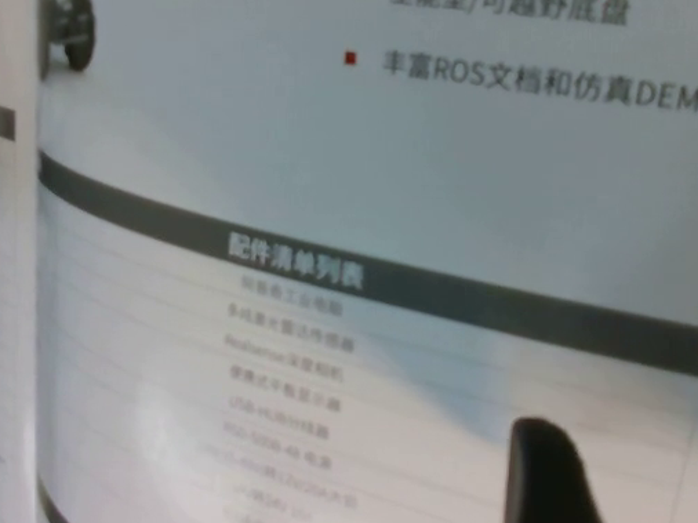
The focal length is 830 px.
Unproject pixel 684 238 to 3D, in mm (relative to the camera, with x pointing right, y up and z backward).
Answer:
(53, 4, -132)

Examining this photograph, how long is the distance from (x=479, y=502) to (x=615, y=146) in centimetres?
6.9

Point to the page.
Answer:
[465, 158]

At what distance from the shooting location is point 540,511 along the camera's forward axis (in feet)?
0.29

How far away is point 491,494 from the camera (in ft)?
0.51

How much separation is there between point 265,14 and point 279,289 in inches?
2.16

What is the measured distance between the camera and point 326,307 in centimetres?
16.7

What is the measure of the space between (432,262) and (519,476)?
2.43 inches

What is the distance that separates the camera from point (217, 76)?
6.80 inches

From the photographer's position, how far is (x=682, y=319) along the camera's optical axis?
134 mm

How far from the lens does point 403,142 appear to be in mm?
153

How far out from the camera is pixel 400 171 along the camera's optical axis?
154mm

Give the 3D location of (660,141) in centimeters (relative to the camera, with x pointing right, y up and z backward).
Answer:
(4.9, 1.9, -13.2)

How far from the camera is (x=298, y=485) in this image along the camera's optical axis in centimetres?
17.9

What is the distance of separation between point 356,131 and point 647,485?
8.0 centimetres
